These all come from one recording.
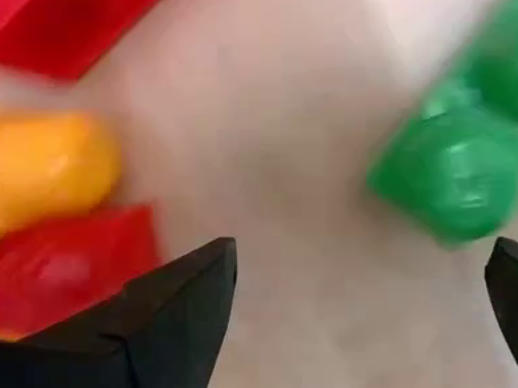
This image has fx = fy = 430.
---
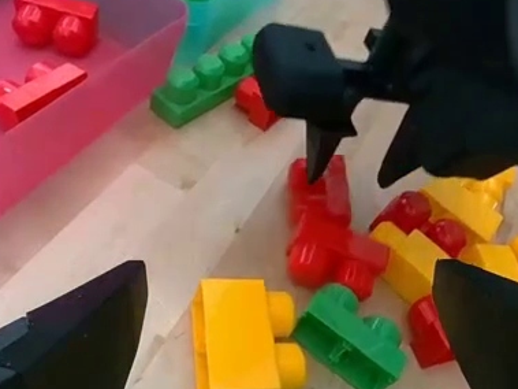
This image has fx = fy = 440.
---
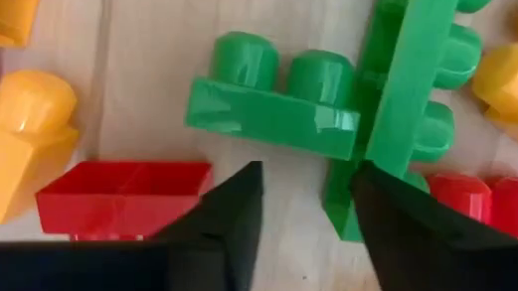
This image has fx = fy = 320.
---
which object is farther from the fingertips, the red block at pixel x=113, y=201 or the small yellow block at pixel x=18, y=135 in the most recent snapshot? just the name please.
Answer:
the small yellow block
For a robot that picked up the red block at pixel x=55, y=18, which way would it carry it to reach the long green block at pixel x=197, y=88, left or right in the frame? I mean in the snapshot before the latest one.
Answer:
right
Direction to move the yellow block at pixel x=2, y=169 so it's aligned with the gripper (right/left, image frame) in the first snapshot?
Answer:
right
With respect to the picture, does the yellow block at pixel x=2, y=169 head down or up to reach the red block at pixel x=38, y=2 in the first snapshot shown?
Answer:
up
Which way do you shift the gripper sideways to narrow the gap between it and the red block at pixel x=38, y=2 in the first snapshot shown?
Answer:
left
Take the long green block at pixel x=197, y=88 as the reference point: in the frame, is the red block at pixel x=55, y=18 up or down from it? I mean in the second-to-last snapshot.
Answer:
up
